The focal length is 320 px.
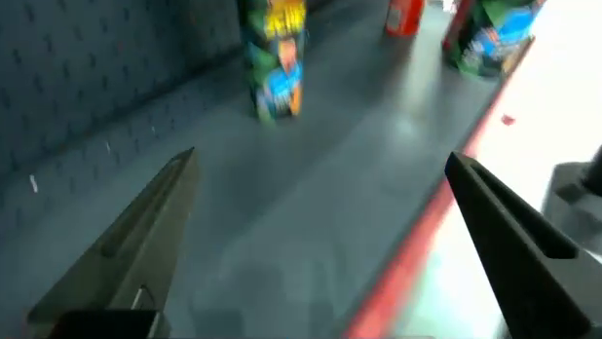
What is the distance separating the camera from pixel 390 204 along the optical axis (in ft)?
1.03

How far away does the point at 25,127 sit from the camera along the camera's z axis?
251 mm

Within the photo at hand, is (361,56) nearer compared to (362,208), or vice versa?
(362,208)

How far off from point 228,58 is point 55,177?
22.6 centimetres

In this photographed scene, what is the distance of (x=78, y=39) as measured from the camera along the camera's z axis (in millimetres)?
257

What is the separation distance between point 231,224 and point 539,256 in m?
0.25

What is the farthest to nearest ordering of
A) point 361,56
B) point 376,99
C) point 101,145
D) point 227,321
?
point 361,56
point 376,99
point 101,145
point 227,321

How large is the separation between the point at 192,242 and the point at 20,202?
144 mm

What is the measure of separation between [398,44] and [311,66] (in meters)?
0.18

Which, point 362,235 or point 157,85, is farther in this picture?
point 157,85

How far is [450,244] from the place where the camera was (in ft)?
1.07

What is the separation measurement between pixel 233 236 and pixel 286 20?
212 mm

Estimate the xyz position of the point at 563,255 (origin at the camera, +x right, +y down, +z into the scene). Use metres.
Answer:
(0.067, 0.022, 0.081)

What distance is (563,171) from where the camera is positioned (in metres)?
0.54

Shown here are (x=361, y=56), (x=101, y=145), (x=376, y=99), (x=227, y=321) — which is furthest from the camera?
(x=361, y=56)

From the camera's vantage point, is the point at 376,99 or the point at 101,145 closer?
the point at 101,145

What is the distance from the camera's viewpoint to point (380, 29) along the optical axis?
613mm

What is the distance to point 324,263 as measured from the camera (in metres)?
0.27

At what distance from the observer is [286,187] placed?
0.33 meters

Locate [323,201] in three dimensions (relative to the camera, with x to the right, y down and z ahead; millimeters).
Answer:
(22, 32, 317)

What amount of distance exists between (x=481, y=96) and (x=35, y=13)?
496mm

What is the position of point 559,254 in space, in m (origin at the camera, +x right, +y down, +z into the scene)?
(0.066, 0.022, 0.082)

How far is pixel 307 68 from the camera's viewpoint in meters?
0.51
